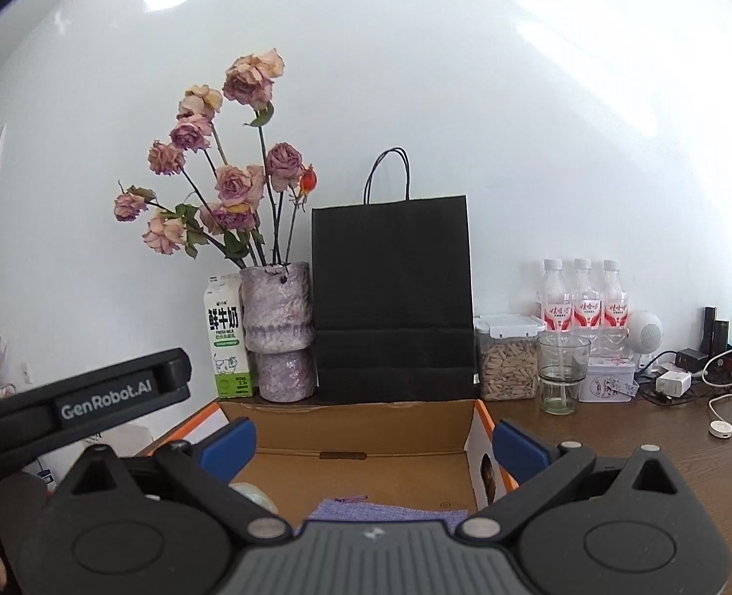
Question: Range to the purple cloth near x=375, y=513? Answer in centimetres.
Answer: Looks like 29.0 centimetres.

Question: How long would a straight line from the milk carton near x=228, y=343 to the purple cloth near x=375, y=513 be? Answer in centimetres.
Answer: roughly 45.0 centimetres

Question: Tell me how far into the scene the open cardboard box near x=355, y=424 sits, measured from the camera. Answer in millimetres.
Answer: 408 millimetres from the camera.

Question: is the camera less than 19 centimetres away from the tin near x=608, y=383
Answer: No.

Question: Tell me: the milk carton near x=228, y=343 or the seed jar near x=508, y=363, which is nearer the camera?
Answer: I'd say the seed jar.

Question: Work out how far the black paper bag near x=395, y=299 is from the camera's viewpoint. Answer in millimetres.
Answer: The depth is 559 millimetres.

